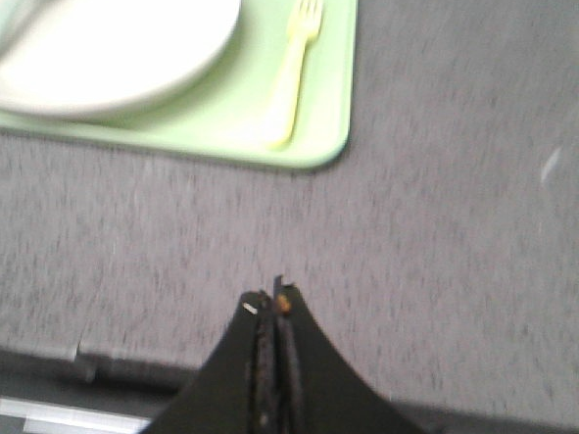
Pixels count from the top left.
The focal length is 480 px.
**Question:** To center the light green tray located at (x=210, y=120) on the gripper's axis, what sideways and vertical motion is required? [mm] Format: JSON Positive means right and down.
**Answer:** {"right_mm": -41, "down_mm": -1}

**Question:** Sideways move to line up with the yellow fork, please. [mm] Format: JSON Count right as positive.
**Answer:** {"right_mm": 31}

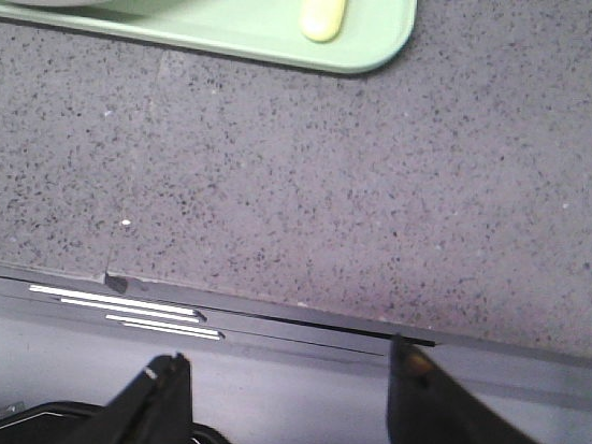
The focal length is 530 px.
**Question:** To center the light green tray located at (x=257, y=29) on the gripper's axis, what sideways and vertical motion is required? [mm] Format: JSON Use signs: + is right and down.
**Answer:** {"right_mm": -15, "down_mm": -79}

